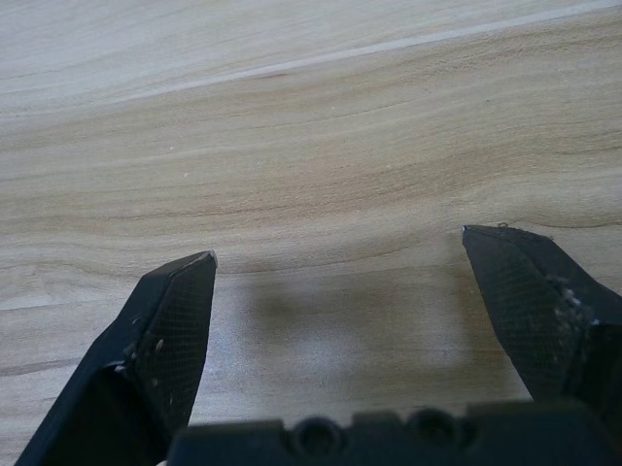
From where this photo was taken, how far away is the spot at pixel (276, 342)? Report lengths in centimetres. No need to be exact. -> 13 cm.
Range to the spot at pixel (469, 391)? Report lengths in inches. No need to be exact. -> 4 in.
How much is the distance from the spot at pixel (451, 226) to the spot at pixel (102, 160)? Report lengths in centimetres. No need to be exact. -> 14 cm.
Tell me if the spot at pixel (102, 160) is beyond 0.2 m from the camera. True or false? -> False.
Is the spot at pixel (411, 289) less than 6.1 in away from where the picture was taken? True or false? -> True.
